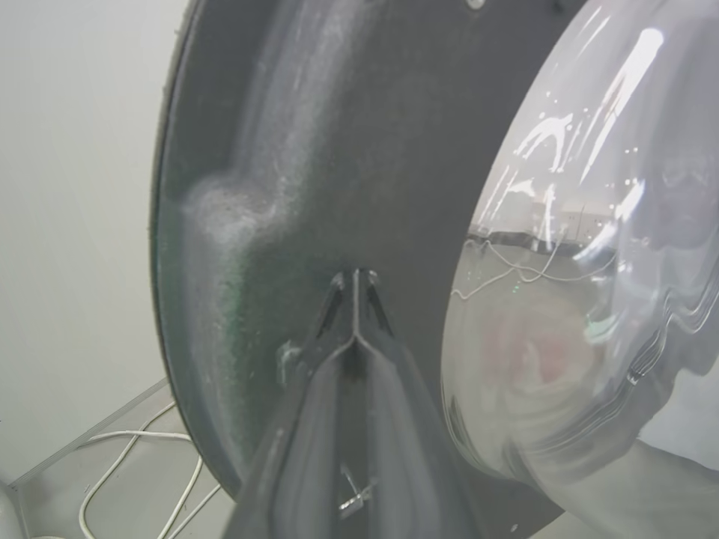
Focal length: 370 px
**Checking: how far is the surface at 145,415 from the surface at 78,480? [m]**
Close to 0.17 m.

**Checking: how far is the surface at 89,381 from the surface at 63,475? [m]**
Close to 0.21 m.

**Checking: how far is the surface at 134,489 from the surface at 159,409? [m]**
Close to 0.20 m.

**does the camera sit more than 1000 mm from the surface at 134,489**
No

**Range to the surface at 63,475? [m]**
Roughly 0.76 m from the viewpoint.

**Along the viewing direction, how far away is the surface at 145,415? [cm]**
Depth: 87 cm.

